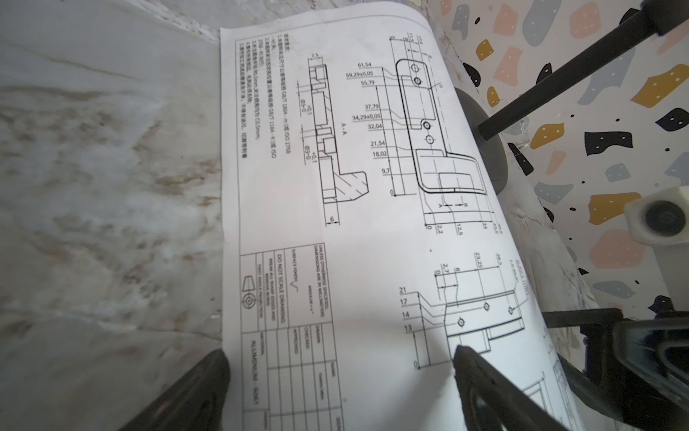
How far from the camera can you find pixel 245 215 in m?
0.115

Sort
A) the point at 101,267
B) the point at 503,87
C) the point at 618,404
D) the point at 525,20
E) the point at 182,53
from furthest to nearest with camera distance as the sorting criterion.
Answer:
1. the point at 503,87
2. the point at 525,20
3. the point at 618,404
4. the point at 182,53
5. the point at 101,267

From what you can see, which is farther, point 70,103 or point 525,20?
point 525,20

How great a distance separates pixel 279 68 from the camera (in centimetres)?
13.8

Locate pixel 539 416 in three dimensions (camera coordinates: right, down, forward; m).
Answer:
(0.050, 0.044, 0.060)

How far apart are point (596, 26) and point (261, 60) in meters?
0.390

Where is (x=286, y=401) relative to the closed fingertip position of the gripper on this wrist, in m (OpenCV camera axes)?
(-0.022, 0.018, 0.007)

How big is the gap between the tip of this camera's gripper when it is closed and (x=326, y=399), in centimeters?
2.0

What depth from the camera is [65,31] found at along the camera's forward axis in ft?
0.334

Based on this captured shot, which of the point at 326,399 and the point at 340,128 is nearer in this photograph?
the point at 326,399

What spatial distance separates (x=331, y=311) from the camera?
109mm

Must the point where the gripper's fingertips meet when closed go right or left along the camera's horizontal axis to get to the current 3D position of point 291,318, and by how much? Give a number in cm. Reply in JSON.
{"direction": "left", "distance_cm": 2.1}

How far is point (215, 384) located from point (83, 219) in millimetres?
75

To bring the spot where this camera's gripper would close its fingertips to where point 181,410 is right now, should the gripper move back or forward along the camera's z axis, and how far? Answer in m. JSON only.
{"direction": "back", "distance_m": 0.029}

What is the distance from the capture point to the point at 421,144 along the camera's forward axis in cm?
12.2

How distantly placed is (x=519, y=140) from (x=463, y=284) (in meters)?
0.357

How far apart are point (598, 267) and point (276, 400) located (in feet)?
1.627

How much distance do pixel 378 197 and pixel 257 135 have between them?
0.230 feet

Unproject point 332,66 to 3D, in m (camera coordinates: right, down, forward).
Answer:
(-0.004, -0.087, 0.138)

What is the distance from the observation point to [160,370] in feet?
0.290

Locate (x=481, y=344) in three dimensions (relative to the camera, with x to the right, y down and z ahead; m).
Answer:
(0.065, 0.050, 0.110)

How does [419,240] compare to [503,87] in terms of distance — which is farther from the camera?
[503,87]

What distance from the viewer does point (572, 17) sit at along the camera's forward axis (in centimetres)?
28.6

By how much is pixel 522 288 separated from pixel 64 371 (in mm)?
194

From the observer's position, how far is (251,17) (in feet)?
0.492

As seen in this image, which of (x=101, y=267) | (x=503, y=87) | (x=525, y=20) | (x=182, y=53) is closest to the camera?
(x=101, y=267)

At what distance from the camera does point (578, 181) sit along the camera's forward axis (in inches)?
13.44
